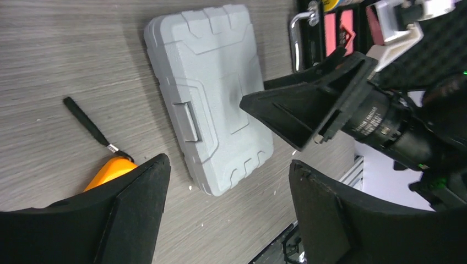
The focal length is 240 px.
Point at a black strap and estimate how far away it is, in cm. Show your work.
Position in the image: (69, 103)
Opposite edges: (63, 99), (122, 156)
Apparent span = sqrt((122 - 63)^2 + (156 - 99)^2) = 82 px
True span: about 6.8 cm
Distance from the camera = focal length * true span / apparent span = 240 * 6.8 / 82 = 19.9 cm
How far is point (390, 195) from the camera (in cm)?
70.4
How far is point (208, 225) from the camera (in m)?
0.333
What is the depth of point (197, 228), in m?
0.320
